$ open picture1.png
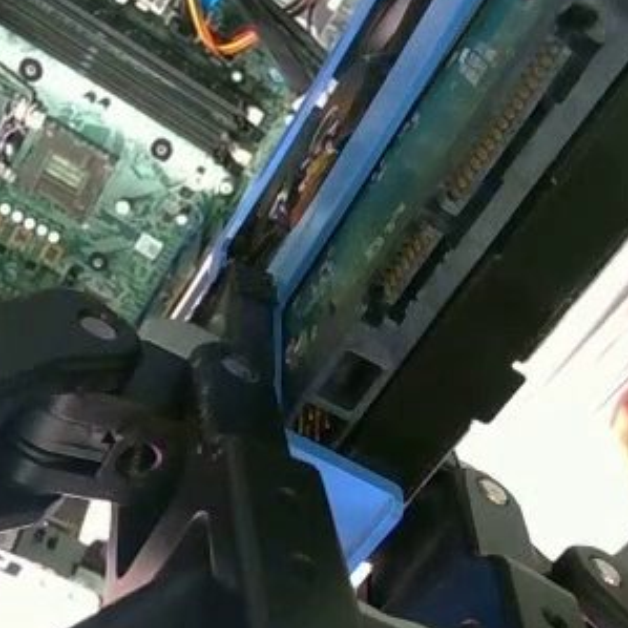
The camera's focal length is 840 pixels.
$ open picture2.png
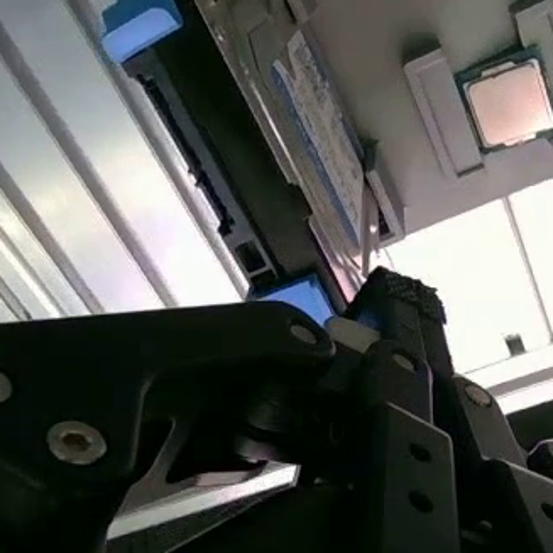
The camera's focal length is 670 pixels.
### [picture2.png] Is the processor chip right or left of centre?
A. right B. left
A.

